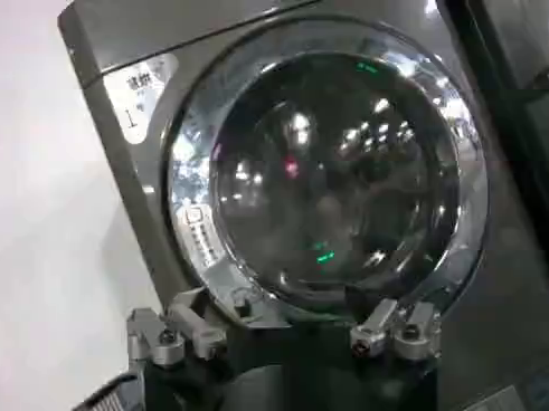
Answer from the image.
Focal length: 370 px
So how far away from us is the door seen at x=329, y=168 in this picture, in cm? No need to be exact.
72 centimetres
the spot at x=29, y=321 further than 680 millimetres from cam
yep
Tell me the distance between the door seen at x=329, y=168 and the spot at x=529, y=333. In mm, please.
490 millimetres
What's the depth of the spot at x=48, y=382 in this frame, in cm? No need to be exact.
147 centimetres
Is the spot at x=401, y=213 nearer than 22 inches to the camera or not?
nope
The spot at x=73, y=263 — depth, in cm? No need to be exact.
154 centimetres
